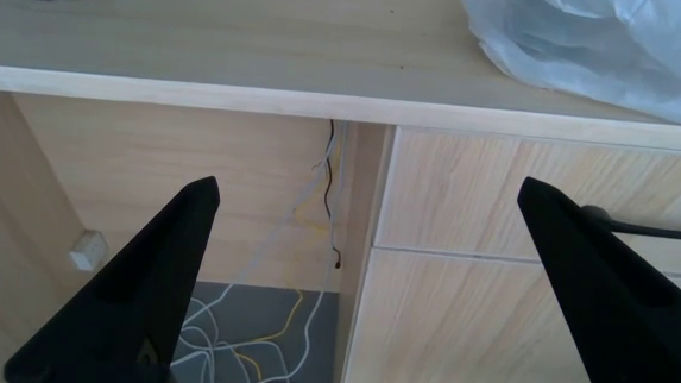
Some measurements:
The distance from the camera to the spot at (327, 224) is 96 centimeters.
As for the spot at (162, 325) and the spot at (43, 368), the farther away is the spot at (162, 325).
From the viewpoint of this photo, the spot at (328, 267) is 108 centimeters away.
In camera coordinates, the spot at (596, 262) has a depth of 9 centimeters.
Seen from the camera, the spot at (459, 239) lies at a depth of 34 centimeters.
A straight line from the spot at (596, 262) to the spot at (459, 239) would be 25 centimeters long.
Measured from the camera, the spot at (250, 320) is 107 centimeters away.
